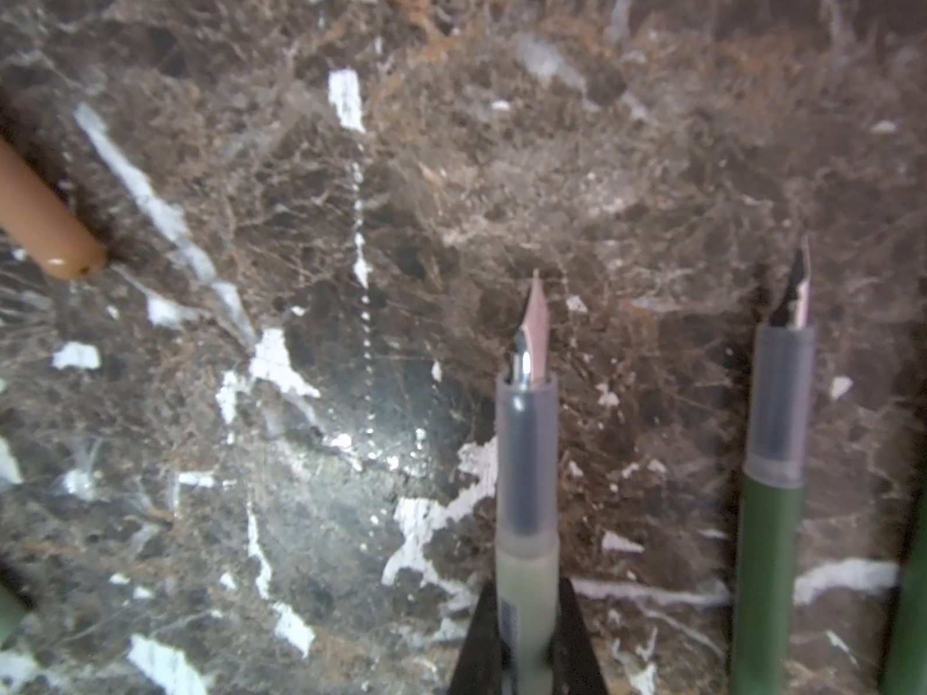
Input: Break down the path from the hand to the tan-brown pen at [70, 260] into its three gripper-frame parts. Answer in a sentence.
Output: The move that takes the tool tip to the tan-brown pen at [70, 260], in its own frame, is 95 millimeters left, 67 millimeters up and 17 millimeters forward.
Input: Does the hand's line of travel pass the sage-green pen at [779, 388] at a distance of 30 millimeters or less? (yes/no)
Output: No
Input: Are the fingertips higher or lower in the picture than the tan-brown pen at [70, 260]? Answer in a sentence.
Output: In the picture, the fingertips appear lower than the tan-brown pen at [70, 260].
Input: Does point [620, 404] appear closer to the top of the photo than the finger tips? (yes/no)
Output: Yes.
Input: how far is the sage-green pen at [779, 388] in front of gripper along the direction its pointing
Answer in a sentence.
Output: Depth-wise, along the approach, the sage-green pen at [779, 388] lies in front of the fingers by 6 millimeters.
